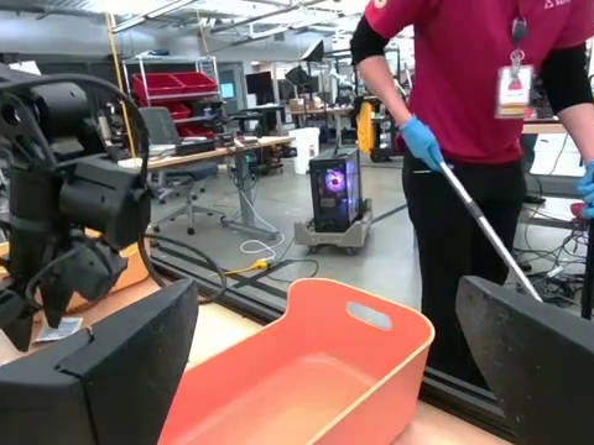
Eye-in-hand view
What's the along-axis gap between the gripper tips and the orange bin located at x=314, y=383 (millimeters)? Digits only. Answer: 183
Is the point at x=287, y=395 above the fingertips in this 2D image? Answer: no
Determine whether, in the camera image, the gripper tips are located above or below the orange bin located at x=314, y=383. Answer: above
